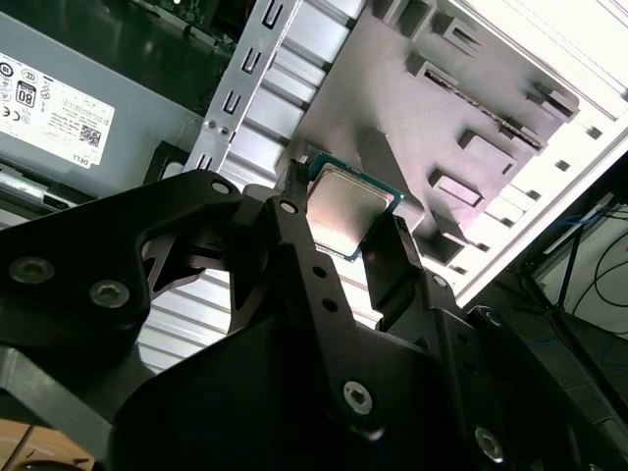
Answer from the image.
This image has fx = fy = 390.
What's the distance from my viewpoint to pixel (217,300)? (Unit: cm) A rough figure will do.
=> Pixel (217,300) appears at a camera distance of 50 cm.
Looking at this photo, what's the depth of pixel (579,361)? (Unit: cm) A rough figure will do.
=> The distance between the lens and pixel (579,361) is 111 cm.
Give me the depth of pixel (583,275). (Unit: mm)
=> The depth of pixel (583,275) is 1415 mm.
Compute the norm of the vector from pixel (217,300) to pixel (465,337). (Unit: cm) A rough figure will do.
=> The distance separating pixel (217,300) and pixel (465,337) is roughly 44 cm.
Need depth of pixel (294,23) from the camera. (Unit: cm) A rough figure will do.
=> Pixel (294,23) is at a depth of 32 cm.
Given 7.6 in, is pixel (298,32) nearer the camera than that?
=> No
